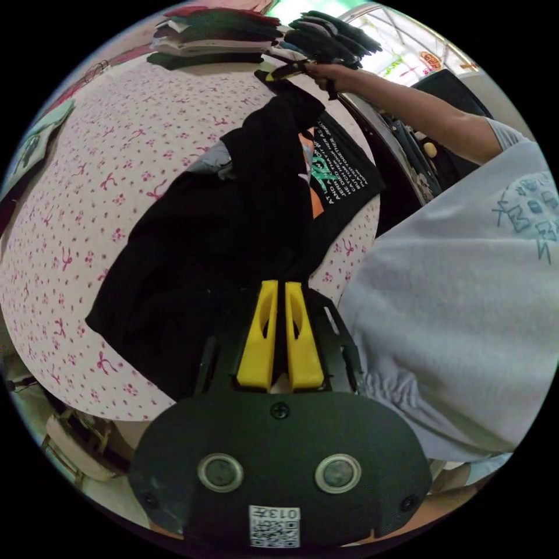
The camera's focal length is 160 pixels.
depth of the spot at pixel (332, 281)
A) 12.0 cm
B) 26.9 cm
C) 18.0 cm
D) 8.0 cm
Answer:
B) 26.9 cm
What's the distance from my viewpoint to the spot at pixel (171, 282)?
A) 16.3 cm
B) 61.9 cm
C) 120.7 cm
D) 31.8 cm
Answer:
A) 16.3 cm
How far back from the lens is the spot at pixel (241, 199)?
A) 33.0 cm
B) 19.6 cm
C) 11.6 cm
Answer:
B) 19.6 cm
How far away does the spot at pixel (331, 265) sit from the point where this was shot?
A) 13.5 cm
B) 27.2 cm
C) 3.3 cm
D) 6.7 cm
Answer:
B) 27.2 cm
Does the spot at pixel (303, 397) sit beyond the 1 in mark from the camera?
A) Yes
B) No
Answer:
A) Yes
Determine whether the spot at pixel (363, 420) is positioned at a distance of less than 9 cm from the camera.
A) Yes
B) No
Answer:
A) Yes
